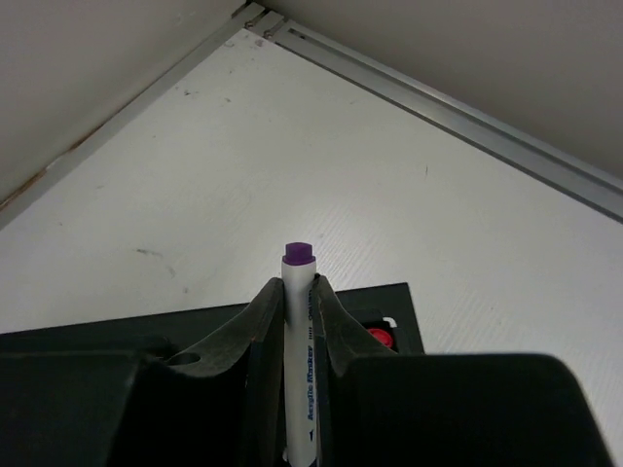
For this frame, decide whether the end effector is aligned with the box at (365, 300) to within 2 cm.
Nope.
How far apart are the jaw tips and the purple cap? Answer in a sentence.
The fingertips are 1.4 cm from the purple cap.
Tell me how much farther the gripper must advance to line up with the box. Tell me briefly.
1.2 cm or so.
